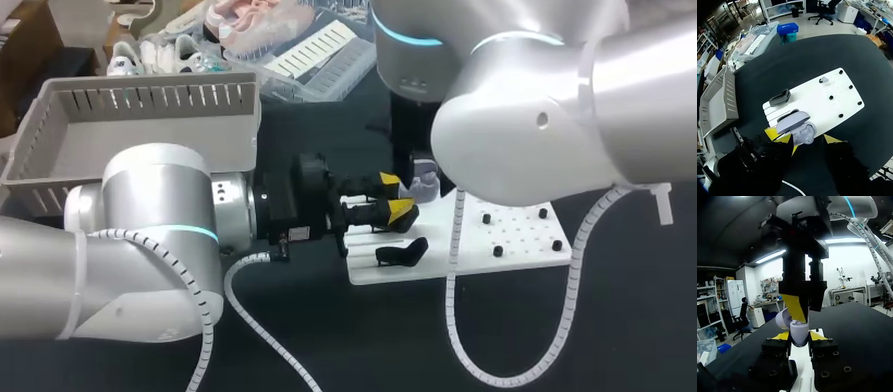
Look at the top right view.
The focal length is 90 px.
(1) Checking: how far is the white stand board located at 816,100 from my camera right now in m? Tell me briefly.
Solution: Its depth is about 0.243 metres.
(2) Checking: how far is the lavender earbud case located at 800,129 from my camera right now in m? Tell me briefly.
Solution: Its depth is about 0.110 metres.
(3) Checking: how far is pixel 879,102 from my camera right now in m? Tell me briefly.
Solution: Its depth is about 0.209 metres.
(4) Checking: how far is pixel 877,71 from my camera right now in m? Tell me briefly.
Solution: Its depth is about 0.240 metres.
(5) Checking: how far is pixel 811,66 from my camera right now in m? Tell me briefly.
Solution: Its depth is about 0.286 metres.
